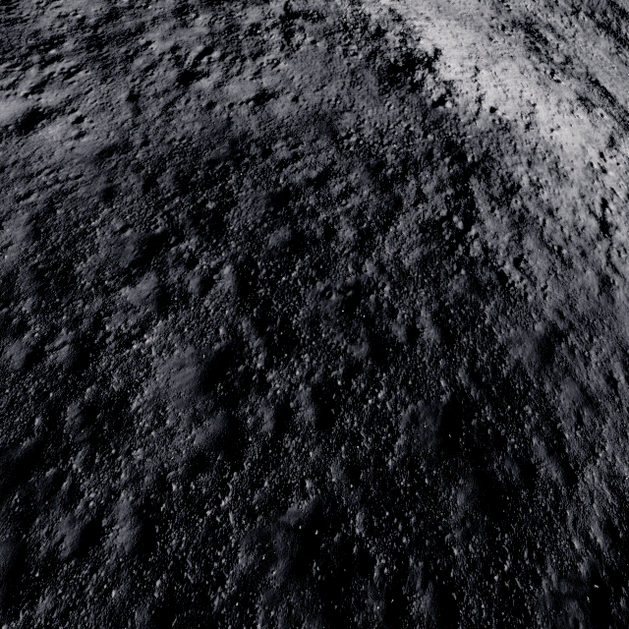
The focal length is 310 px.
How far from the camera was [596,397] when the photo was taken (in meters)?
8.58

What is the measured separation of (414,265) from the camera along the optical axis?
9.96 meters

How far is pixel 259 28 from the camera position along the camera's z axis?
50.2 feet

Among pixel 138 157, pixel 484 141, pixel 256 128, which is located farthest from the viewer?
pixel 484 141

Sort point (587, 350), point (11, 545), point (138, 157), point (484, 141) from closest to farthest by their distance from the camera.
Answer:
point (11, 545), point (587, 350), point (138, 157), point (484, 141)

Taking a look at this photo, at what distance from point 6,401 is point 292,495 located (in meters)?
6.46

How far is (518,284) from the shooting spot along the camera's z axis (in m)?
10.3

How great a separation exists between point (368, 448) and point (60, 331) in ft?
25.6

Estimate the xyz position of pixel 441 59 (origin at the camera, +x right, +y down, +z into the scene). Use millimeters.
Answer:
(7651, -15332, 18906)

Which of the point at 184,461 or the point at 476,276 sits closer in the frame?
the point at 184,461

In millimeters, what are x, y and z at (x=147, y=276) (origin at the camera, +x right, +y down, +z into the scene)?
(-4502, -1023, 8500)

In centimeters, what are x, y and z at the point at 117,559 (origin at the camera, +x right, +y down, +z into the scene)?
(-362, 451, 579)

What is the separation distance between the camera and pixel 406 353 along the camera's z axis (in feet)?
27.7

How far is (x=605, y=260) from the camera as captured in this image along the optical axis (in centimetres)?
1179

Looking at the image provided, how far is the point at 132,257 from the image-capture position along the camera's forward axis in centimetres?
868

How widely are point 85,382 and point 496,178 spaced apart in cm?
1596

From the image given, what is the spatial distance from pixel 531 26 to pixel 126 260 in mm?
43739

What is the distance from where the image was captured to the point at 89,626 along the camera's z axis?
535 centimetres

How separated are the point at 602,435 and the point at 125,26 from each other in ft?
72.8

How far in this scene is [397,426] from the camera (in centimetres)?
751

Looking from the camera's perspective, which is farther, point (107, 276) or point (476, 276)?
point (476, 276)

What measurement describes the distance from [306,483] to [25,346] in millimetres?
7162

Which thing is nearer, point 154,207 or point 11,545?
point 11,545
